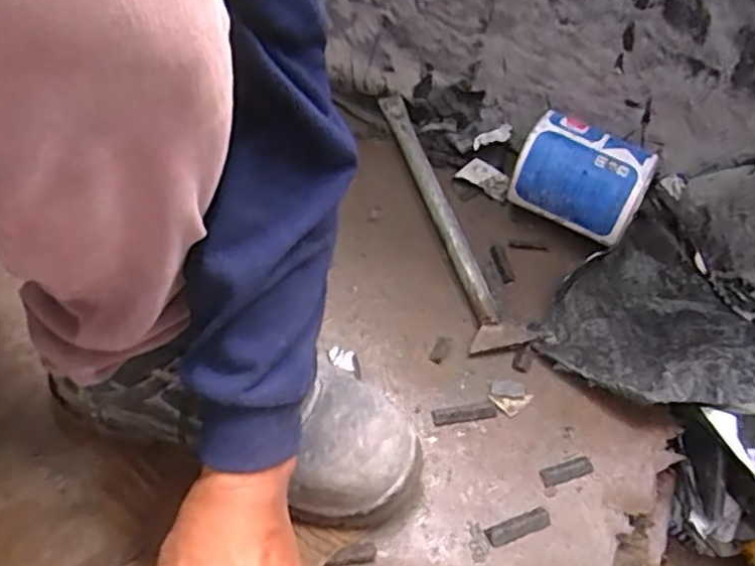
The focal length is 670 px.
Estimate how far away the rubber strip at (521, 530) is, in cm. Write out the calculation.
Opposite edges: (487, 540), (549, 514)
Actual size ≈ 5.2 cm
Size in the image = √((549 - 487)² + (540 - 514)²) = 67 px
Distance = focal length · actual size / size in the image = 670 · 5.2 / 67 = 52.0 cm
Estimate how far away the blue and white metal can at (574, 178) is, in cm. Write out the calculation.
Opposite edges: (521, 149), (640, 204)
Actual size ≈ 13.5 cm
Size in the image = √((640 - 521)² + (204 - 149)²) = 131 px
Distance = focal length · actual size / size in the image = 670 · 13.5 / 131 = 69.0 cm
